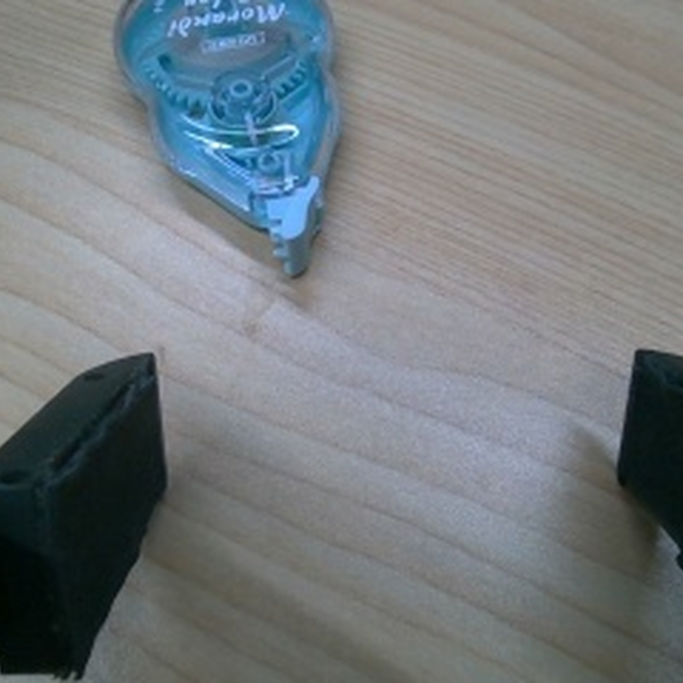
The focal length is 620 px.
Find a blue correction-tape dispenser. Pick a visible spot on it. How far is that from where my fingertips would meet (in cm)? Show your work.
Where the fingertips would meet: pixel (386, 377), depth ≈ 11.2 cm
Blue correction-tape dispenser: pixel (223, 61), depth ≈ 13.4 cm
Forward = object depth − fingertip depth = 13.4 − 11.2 = 2.2 cm
Right of the fingertips ≈ -3.4 cm
Down from the fingertips ≈ -6.7 cm
Distance = √(forward² + right² + down²) = √(2.2² + (-3.4)² + (-6.7)²) = 7.8 cm
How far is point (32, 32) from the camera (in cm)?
16.3
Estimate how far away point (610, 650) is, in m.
0.09
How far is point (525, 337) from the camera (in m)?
0.12
